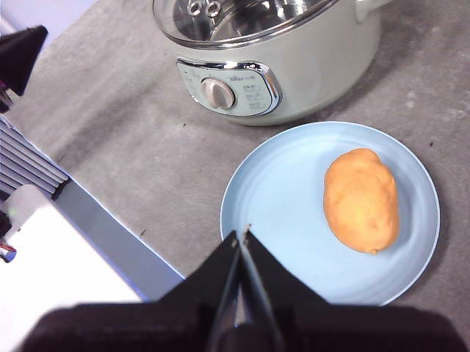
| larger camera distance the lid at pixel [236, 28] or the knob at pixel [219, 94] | The lid |
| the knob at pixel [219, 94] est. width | 4.0 cm |
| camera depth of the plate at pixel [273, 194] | 35.9 cm |
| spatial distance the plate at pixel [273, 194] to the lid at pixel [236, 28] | 24.7 cm |
